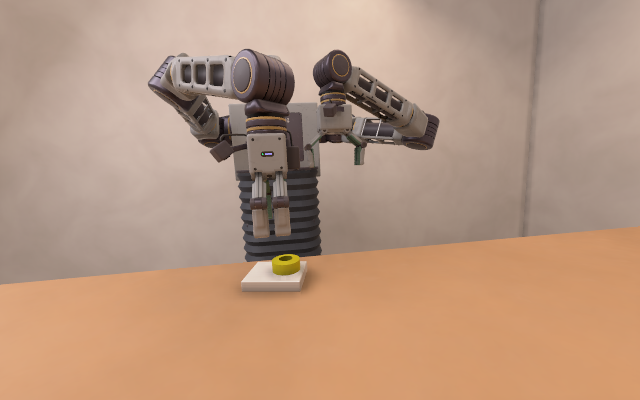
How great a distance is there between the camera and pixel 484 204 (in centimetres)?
189.0

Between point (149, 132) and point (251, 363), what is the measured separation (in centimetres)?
175.0

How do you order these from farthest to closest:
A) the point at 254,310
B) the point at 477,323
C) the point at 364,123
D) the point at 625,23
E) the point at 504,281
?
the point at 625,23, the point at 364,123, the point at 504,281, the point at 254,310, the point at 477,323

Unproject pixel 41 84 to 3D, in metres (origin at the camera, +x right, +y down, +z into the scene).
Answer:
(-1.656, -0.687, 1.428)

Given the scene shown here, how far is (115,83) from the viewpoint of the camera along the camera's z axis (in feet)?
4.835

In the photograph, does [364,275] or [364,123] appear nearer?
[364,275]

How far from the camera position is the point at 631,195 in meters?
1.321

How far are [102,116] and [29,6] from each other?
26.50 inches

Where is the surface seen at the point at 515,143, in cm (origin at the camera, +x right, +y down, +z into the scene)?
(150.6, -43.5, 185.0)

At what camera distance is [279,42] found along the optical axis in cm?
155.3

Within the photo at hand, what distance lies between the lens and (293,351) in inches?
10.02

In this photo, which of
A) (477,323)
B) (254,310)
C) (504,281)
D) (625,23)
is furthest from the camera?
(625,23)

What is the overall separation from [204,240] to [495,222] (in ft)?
7.298

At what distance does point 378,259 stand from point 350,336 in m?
0.231

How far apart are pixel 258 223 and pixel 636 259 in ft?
2.171

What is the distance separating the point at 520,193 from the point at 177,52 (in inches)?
104.84

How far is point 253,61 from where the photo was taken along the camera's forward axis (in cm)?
32.6

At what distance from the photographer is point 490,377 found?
0.213 meters

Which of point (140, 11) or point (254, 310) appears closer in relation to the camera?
point (254, 310)

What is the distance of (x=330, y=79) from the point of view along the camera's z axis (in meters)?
0.561

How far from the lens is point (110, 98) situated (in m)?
1.481

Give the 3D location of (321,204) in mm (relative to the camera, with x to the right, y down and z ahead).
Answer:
(11, 32, 1732)

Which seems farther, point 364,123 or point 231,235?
point 231,235
